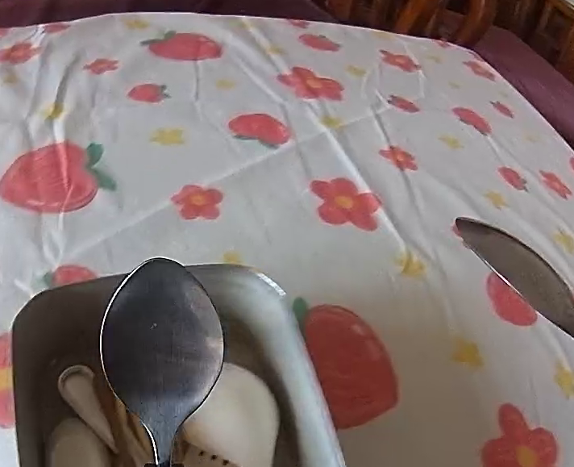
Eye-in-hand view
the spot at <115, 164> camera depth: 13.5 inches
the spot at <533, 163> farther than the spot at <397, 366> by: 9.6 inches
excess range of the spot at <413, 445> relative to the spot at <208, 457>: 1.7 inches
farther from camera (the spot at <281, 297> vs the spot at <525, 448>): the spot at <525, 448>
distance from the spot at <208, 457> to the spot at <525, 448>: 7.9 inches
